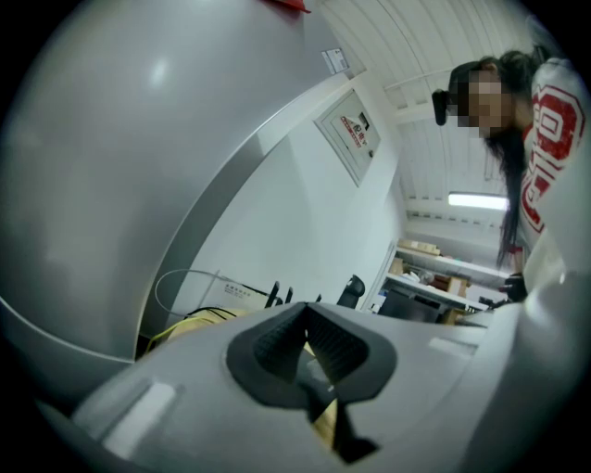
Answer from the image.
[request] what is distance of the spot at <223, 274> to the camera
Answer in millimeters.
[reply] 476mm
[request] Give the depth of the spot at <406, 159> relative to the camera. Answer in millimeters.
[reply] 1354mm
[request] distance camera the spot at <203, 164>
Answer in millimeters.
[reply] 140mm
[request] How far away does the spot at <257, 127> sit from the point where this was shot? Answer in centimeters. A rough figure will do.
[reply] 17cm
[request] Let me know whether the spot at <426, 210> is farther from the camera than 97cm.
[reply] Yep
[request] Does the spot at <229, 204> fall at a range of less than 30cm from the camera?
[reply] Nope
